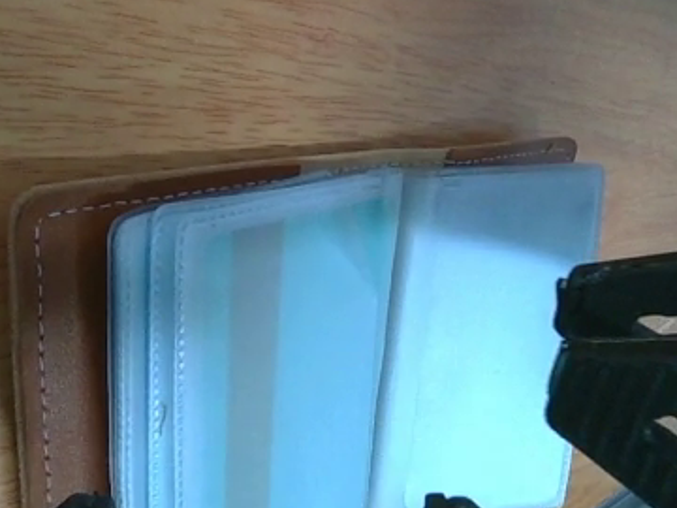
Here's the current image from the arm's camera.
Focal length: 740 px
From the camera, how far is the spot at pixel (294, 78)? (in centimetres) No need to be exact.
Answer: 14 centimeters
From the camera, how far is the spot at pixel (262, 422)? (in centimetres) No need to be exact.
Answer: 14 centimeters
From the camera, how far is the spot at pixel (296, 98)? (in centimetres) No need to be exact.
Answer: 14 centimeters
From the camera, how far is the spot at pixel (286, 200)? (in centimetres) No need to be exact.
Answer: 13 centimeters
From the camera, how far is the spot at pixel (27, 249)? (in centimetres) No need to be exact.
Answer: 10 centimeters
